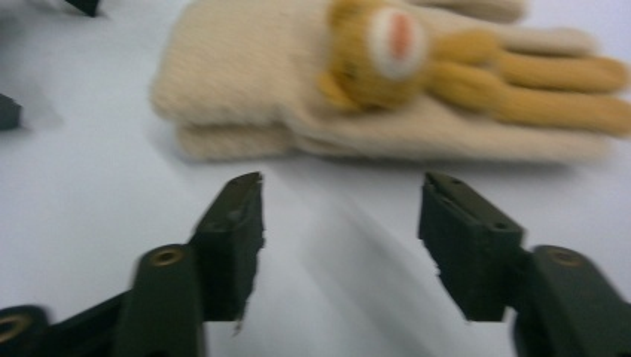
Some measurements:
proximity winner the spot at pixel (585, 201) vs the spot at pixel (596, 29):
spot at pixel (585, 201)
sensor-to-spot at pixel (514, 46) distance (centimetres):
14.4
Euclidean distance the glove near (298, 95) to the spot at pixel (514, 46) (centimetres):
10.0
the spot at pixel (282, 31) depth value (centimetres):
14.6
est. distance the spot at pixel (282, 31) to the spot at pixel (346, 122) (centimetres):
5.4
